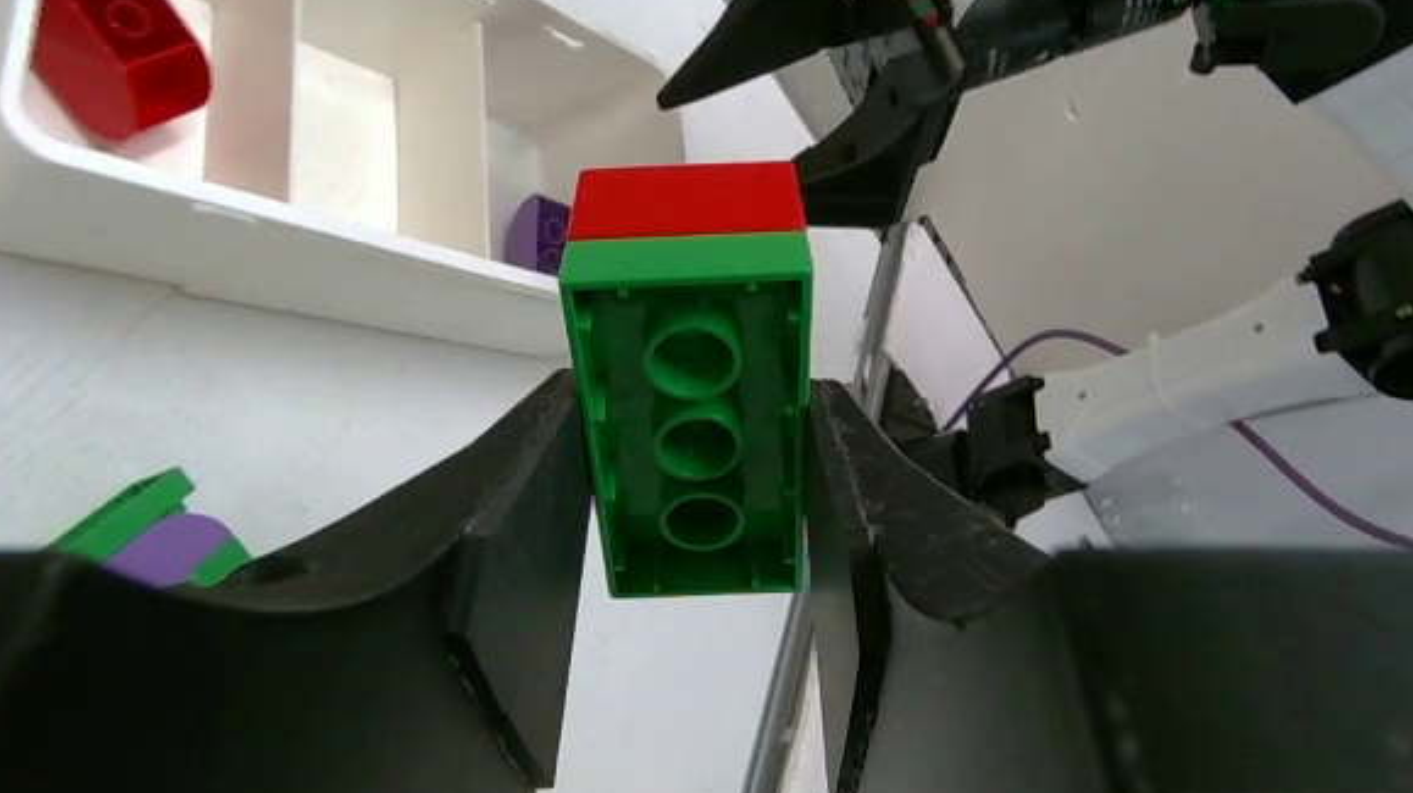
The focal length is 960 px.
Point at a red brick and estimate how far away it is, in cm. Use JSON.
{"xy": [686, 201], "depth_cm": 13.3}
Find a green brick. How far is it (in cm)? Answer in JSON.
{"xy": [694, 416], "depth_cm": 13.1}
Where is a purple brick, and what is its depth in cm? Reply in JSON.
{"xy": [176, 550], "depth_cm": 29.5}
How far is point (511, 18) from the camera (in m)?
0.430
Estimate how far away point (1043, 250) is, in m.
0.952
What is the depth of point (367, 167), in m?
0.430
